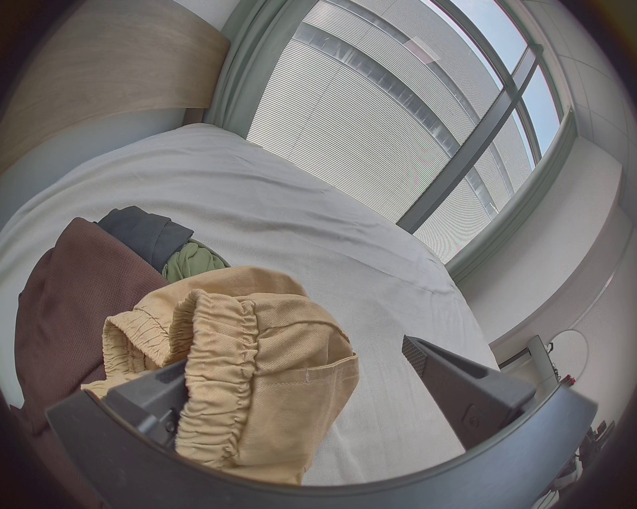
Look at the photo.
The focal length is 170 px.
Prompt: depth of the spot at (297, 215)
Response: 489 mm

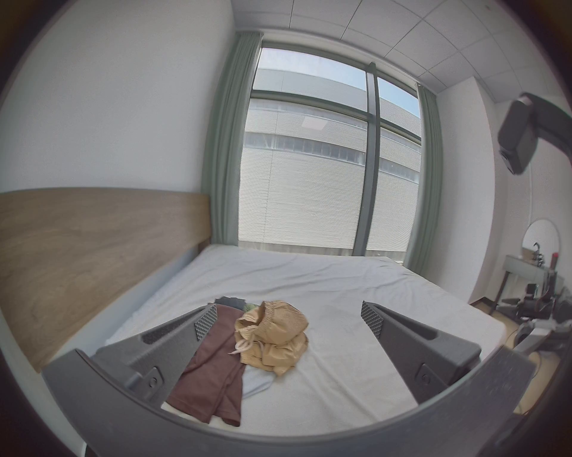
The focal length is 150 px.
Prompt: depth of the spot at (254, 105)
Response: 1371 mm

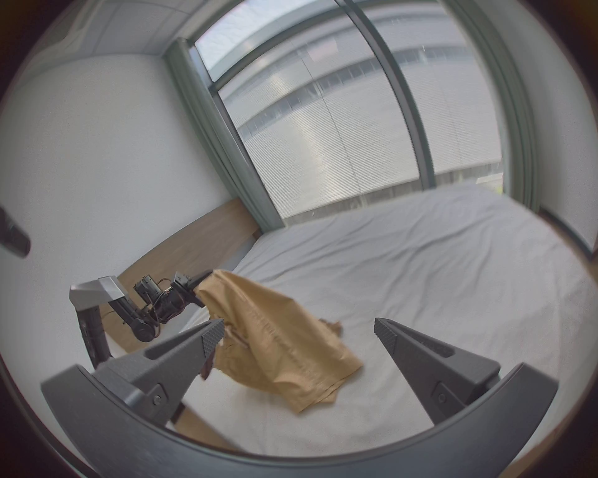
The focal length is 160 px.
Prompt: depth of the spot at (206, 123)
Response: 1157 mm

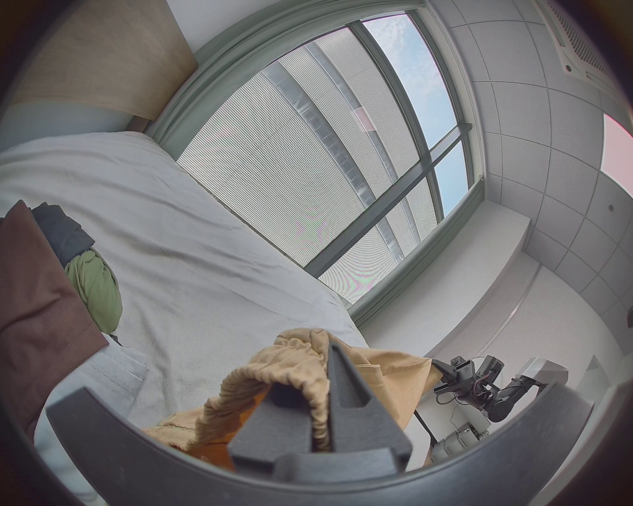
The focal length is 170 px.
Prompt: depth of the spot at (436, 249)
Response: 1865 mm

